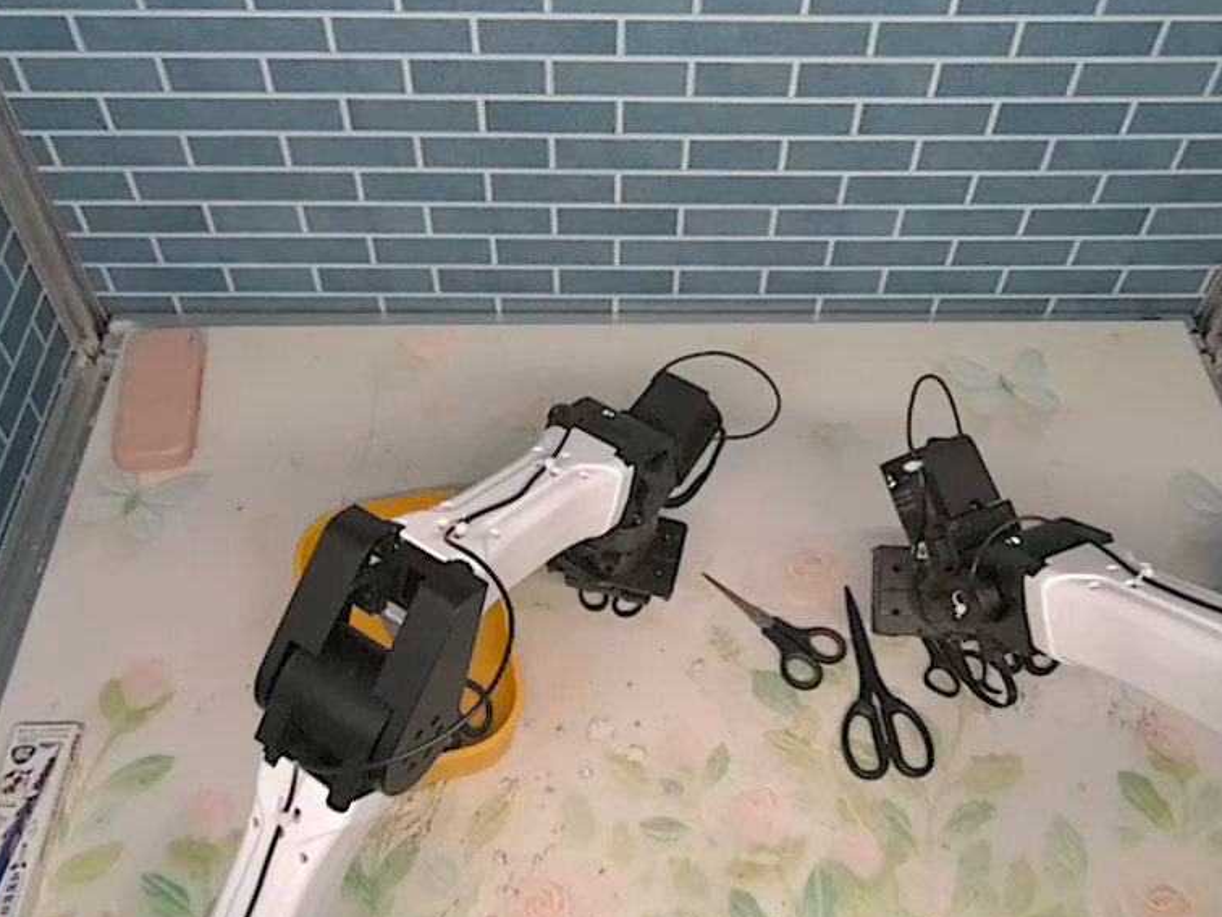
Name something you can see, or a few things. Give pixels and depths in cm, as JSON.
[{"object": "pink pencil case", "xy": [157, 401], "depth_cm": 113.6}]
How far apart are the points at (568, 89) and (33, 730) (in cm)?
68.9
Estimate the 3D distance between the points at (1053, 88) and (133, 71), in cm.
81.3
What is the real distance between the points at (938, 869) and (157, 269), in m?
0.93
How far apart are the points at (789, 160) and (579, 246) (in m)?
0.23
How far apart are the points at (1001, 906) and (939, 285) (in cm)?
62.7
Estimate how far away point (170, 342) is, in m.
1.21
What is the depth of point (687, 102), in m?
1.07
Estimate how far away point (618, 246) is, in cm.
119.8
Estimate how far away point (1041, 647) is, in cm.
67.2
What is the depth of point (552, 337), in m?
1.23
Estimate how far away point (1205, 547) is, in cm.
109.1
